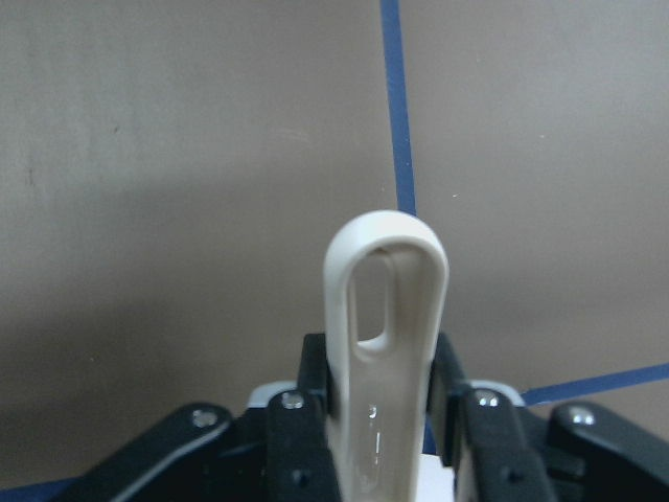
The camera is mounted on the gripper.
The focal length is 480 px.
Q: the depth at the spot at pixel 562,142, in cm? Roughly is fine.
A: 27 cm or so.
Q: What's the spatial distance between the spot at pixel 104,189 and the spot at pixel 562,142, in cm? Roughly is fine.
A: It's about 24 cm.
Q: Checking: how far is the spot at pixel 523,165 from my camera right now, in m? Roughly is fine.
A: The depth is 0.26 m.
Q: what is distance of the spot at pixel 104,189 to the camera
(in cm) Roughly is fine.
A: 23 cm, roughly.
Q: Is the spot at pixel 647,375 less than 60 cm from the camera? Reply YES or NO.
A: YES.
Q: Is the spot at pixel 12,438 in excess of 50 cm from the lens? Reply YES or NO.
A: NO.
